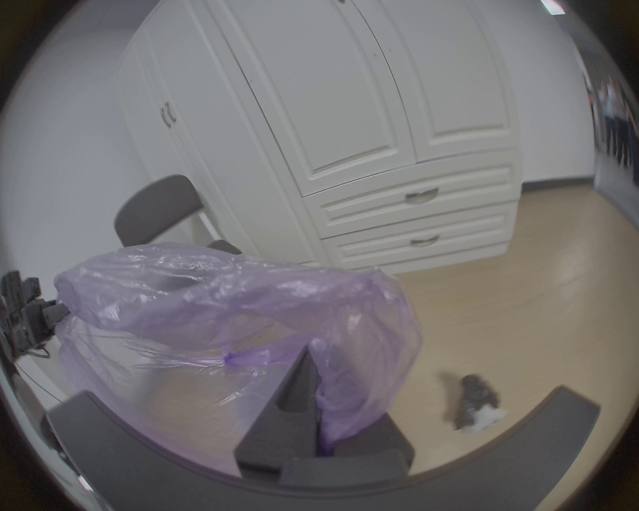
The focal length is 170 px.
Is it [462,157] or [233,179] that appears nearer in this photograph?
[462,157]

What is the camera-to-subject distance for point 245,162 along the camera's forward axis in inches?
21.90

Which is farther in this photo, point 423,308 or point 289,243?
point 289,243

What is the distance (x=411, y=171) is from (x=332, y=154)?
0.250 metres

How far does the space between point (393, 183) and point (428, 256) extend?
13.52 inches

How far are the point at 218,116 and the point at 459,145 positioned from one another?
2.633 feet

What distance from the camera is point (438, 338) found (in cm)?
44.5

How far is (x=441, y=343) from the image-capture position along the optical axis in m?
0.428

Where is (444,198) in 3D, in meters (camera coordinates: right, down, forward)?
(0.410, -0.190, 0.477)

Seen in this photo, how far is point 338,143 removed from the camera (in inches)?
18.39

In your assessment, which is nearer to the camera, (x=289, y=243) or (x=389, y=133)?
(x=389, y=133)

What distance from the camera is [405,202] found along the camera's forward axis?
523mm

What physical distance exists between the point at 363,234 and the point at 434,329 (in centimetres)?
41.9

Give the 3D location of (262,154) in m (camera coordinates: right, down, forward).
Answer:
(-0.196, -0.353, 0.529)

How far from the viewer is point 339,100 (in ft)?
1.268

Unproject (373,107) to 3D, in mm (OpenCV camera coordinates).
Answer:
(151, -416, 381)

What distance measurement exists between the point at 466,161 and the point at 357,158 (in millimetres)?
348

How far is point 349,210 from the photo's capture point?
59.1 cm

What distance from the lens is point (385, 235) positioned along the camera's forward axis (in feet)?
2.037

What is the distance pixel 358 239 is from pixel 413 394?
54.5 cm

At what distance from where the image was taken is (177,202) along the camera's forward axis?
0.563 m
